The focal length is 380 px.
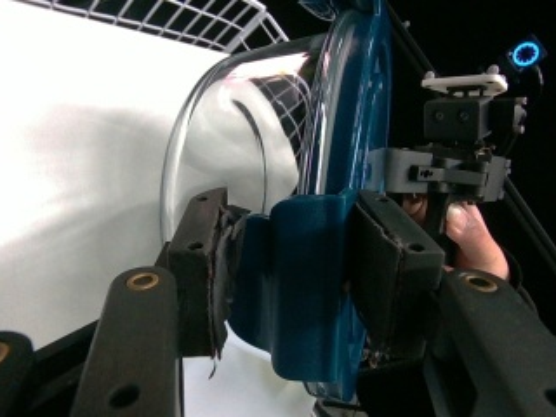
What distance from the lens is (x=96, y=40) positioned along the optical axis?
1.477 feet

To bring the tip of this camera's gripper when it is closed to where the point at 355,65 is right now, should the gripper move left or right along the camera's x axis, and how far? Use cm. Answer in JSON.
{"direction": "right", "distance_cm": 1.9}

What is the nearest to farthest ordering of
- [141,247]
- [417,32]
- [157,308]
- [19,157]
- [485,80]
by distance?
1. [157,308]
2. [485,80]
3. [19,157]
4. [141,247]
5. [417,32]

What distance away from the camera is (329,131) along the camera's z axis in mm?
103

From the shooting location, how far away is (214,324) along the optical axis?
79mm

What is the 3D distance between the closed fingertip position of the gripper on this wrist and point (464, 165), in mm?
178

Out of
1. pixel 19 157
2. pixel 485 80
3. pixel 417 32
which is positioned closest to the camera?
pixel 485 80

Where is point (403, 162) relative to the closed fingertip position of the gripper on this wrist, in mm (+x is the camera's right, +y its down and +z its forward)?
(68, -33, 102)

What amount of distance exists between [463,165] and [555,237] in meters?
1.06

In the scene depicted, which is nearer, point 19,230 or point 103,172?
point 19,230

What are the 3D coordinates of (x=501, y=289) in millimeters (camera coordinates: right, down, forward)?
(39, 14, 68)

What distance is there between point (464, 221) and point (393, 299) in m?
0.21

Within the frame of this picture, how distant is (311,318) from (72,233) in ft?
1.02

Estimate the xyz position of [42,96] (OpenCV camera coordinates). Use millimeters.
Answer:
(-255, -121, 389)

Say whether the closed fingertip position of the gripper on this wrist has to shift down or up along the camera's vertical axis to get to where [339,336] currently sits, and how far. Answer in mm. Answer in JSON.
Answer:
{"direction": "down", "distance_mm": 27}

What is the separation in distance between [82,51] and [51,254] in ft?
0.86

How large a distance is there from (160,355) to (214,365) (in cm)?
35.9

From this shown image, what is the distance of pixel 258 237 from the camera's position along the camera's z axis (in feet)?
0.33

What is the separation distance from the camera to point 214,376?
1.326ft

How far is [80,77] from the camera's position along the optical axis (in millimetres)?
427

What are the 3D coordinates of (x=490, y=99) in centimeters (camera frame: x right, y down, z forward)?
(14.8, -7.6, 27.2)

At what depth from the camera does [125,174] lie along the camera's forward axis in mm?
432

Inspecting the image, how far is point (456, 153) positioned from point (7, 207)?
356 mm

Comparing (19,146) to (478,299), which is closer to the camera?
(478,299)

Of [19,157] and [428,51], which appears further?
[428,51]

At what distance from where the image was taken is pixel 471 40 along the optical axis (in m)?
1.05

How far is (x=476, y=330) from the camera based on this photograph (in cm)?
5.6
